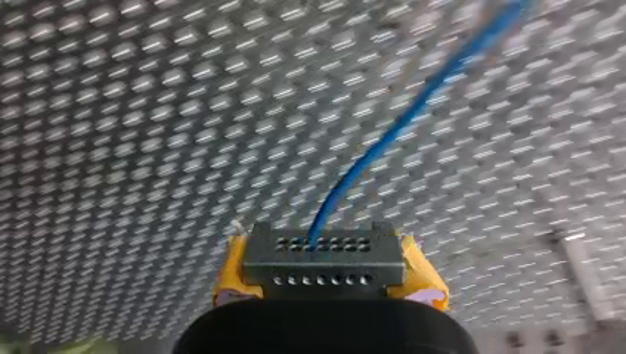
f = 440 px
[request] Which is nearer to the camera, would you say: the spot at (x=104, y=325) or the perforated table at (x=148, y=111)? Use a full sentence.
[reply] From the camera's viewpoint, the closer of the spot at (x=104, y=325) and the perforated table at (x=148, y=111) is the perforated table at (x=148, y=111).
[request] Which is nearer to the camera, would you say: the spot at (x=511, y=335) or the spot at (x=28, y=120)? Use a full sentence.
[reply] From the camera's viewpoint, the closer of the spot at (x=511, y=335) and the spot at (x=28, y=120) is the spot at (x=28, y=120).
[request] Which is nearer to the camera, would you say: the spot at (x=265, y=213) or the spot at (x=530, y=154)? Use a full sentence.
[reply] From the camera's viewpoint, the closer of the spot at (x=265, y=213) and the spot at (x=530, y=154) is the spot at (x=530, y=154).
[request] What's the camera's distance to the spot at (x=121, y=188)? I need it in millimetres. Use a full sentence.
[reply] The spot at (x=121, y=188) lies at roughly 313 mm from the camera.
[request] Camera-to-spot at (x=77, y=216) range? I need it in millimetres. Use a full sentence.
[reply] The spot at (x=77, y=216) sits 339 mm from the camera.
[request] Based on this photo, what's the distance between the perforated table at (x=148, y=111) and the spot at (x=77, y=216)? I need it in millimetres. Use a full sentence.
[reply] distance from the perforated table at (x=148, y=111) to the spot at (x=77, y=216) is roughly 127 mm
